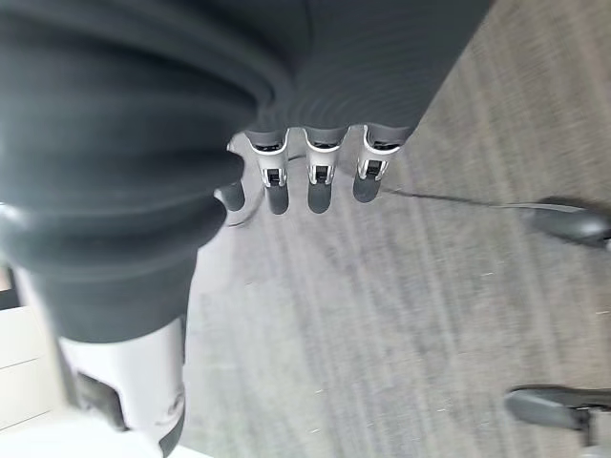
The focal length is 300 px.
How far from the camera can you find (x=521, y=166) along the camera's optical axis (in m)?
0.53

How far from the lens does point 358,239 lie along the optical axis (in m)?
0.71

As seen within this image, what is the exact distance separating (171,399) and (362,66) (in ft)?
0.30

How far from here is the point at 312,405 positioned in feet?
2.79

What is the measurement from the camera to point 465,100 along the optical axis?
55.8 cm

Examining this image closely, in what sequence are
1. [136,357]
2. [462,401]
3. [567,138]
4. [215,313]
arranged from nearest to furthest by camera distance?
[136,357]
[567,138]
[462,401]
[215,313]

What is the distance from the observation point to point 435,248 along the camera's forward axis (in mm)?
616

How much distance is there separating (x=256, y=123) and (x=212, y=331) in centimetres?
108.6

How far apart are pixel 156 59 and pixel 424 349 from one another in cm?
73.3

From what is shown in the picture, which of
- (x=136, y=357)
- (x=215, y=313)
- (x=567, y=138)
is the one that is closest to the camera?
(x=136, y=357)

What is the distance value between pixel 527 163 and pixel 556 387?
1.308 ft

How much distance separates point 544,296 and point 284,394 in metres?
0.70

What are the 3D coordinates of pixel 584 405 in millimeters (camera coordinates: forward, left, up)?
(503, -497, -274)

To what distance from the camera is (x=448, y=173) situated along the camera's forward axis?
587mm

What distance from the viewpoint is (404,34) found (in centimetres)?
6.6

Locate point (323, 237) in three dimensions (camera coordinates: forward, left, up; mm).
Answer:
(767, -81, 18)

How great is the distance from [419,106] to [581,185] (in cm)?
58.1

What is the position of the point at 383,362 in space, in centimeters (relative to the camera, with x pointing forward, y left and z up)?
(71.4, -21.7, -27.9)

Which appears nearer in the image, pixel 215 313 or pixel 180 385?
pixel 180 385

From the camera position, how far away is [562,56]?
48.1 cm

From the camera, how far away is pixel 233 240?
0.96 m

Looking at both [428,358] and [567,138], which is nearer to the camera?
[567,138]

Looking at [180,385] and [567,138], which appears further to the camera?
[567,138]
